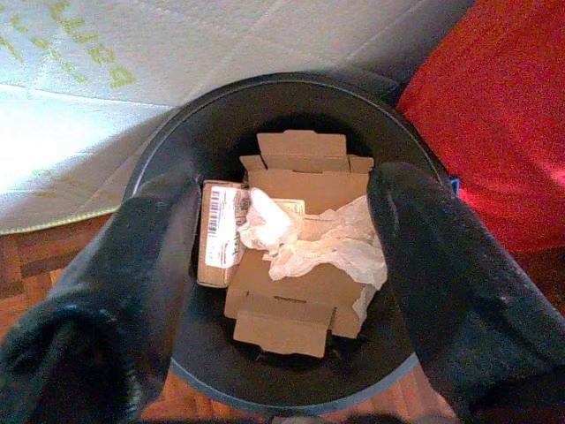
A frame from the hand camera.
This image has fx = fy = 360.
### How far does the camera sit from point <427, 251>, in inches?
2.7 in

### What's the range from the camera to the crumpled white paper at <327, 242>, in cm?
41.2 cm

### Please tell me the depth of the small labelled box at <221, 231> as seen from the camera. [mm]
408 mm

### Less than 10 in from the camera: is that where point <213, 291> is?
no

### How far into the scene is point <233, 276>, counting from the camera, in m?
0.427 m

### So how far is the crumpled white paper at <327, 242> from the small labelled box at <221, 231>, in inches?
4.9 in

